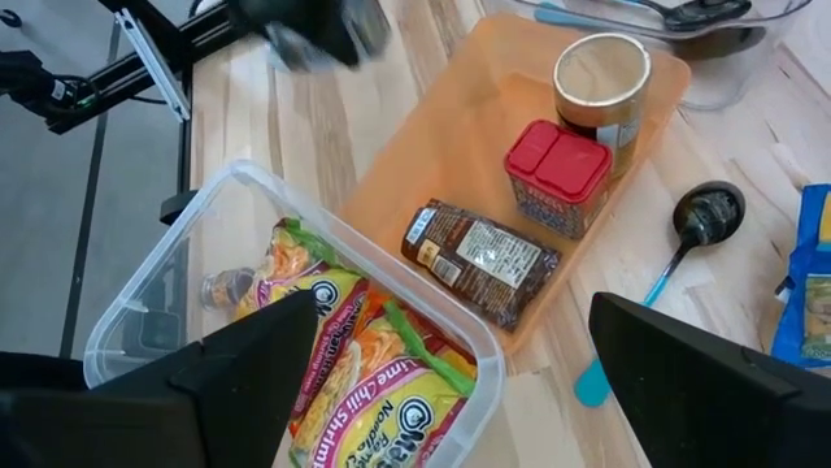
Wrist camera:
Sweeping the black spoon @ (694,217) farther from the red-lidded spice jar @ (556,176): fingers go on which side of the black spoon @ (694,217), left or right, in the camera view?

left

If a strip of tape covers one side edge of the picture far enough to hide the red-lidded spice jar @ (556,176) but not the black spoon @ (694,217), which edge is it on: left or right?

left

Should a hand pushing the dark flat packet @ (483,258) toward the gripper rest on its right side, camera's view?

yes

